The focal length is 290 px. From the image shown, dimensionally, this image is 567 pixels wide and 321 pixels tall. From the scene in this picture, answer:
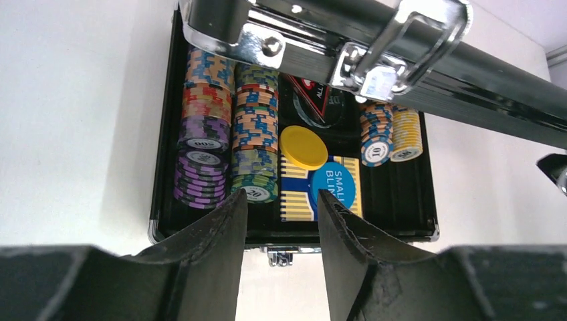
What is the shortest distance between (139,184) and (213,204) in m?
0.068

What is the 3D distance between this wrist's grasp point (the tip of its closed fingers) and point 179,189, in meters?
0.096

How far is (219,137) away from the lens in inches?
8.70

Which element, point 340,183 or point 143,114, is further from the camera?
point 340,183

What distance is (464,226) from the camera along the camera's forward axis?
41.0 centimetres

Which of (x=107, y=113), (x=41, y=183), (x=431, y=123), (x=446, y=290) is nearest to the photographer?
(x=446, y=290)

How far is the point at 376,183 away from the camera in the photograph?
33.1 cm

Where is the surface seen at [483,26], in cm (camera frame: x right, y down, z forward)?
(39.0, -26.5, 55.8)

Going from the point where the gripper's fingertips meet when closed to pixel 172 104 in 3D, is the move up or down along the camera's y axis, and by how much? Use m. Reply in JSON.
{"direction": "up", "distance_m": 0.062}

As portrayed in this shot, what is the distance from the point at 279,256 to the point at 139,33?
0.231 meters

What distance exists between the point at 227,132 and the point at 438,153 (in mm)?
329

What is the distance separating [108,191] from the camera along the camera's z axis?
0.721ft

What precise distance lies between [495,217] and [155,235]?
494 mm

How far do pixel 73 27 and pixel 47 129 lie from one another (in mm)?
88

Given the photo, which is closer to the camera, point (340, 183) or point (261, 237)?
point (261, 237)

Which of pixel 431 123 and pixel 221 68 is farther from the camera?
pixel 431 123

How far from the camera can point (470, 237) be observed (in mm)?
411

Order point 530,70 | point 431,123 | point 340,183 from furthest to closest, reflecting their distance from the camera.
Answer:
1. point 530,70
2. point 431,123
3. point 340,183

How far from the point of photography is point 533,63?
24.92 inches

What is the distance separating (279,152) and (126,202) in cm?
13.3

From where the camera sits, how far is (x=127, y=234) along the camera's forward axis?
22.0cm

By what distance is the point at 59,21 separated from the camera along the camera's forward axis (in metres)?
0.227

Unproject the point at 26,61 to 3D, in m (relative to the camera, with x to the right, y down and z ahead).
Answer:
(-0.193, -0.074, 0.212)

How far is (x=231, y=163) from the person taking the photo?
0.239 metres

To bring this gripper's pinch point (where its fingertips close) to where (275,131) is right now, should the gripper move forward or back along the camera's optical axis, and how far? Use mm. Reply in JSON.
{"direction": "forward", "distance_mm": 97}

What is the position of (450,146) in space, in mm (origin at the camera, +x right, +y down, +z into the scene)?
(251, -23, 431)

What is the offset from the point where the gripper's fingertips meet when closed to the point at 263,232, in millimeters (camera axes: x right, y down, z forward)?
(-16, 39, 81)
